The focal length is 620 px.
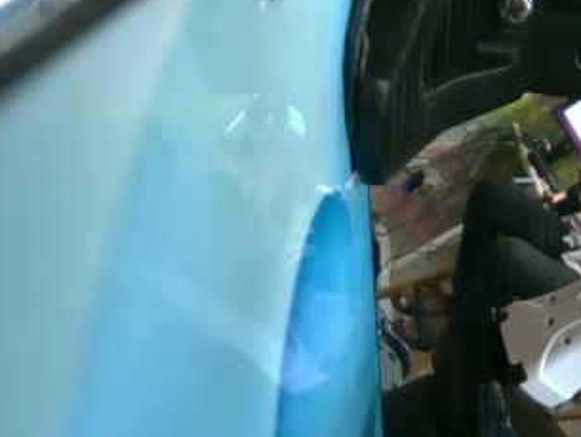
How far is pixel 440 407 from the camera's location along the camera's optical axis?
44.2 cm

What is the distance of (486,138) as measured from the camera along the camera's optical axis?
2664 millimetres

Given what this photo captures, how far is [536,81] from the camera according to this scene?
5.01 inches

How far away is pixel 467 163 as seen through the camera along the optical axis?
270.1 cm

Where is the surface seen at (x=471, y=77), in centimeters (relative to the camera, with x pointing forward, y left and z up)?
(10.4, -3.2, 2.5)

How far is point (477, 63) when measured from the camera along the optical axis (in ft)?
0.35

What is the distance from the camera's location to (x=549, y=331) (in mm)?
398

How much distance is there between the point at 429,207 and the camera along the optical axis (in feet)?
9.16

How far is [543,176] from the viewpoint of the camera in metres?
2.39

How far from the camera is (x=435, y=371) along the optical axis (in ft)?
1.52

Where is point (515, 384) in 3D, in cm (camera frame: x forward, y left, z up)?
(40.2, -15.2, -11.3)
